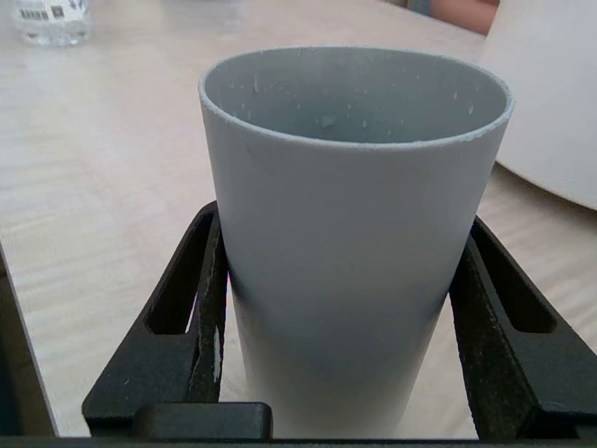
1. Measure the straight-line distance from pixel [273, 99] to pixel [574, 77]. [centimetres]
~20.9 centimetres
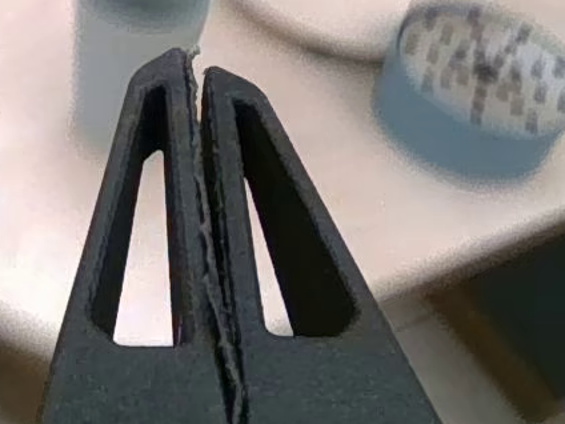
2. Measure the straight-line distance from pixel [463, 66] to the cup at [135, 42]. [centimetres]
~23.7 centimetres
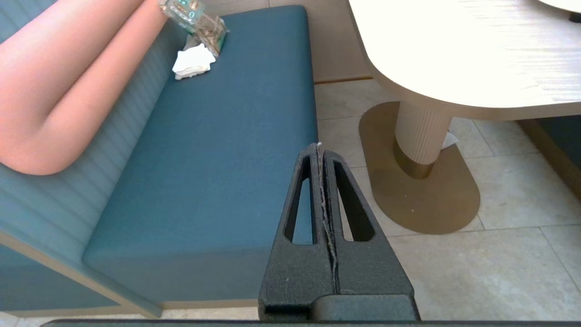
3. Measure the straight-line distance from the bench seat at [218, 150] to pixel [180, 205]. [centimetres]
~17.7 centimetres
